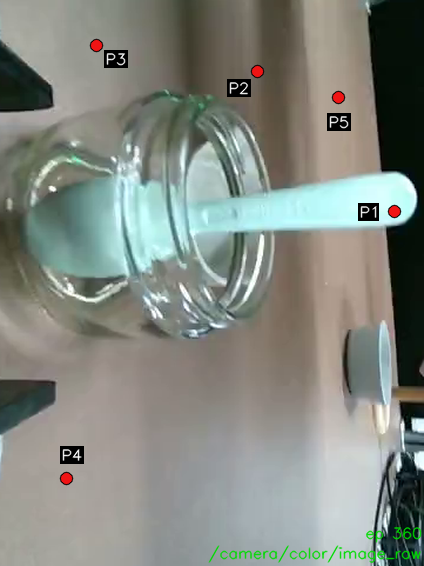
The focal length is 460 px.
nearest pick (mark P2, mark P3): Mark P3
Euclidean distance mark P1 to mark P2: 0.282 m
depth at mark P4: 0.168 m
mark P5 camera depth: 0.717 m
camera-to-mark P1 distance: 0.153 m
